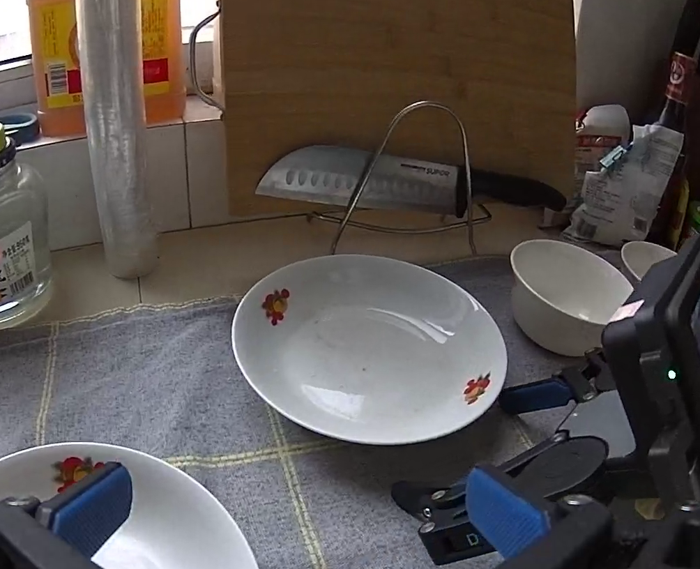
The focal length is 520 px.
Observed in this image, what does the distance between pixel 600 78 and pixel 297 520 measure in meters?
0.61

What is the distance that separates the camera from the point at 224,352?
1.153 ft

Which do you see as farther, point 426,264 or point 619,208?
point 619,208

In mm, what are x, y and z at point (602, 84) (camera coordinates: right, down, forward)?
(323, -261, 573)

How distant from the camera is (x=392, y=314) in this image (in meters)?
0.40

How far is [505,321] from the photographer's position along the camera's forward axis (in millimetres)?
420

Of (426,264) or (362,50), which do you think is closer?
(362,50)

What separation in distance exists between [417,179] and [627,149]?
27.3 centimetres

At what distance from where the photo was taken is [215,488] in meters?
0.27

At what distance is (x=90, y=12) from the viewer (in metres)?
0.29

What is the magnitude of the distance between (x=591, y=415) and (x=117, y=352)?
0.30 meters

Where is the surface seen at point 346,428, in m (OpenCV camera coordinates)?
(-0.001, 0.082, 0.290)

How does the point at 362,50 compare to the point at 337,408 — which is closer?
the point at 337,408

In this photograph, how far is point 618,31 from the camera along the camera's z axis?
0.54 metres

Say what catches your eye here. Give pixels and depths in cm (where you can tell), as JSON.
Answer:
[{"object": "cutting board", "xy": [395, 65], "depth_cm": 41.4}, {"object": "wire rack", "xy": [417, 170]}, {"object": "white bowl", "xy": [567, 295]}, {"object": "knife", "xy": [375, 179], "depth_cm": 43.0}, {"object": "oil jug", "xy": [61, 36], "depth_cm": 35.4}, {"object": "grey cloth", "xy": [166, 393], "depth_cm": 30.9}]

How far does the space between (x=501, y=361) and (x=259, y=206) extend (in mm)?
220

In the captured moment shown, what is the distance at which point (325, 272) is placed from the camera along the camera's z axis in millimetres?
403

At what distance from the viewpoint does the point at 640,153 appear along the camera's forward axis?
0.51 m
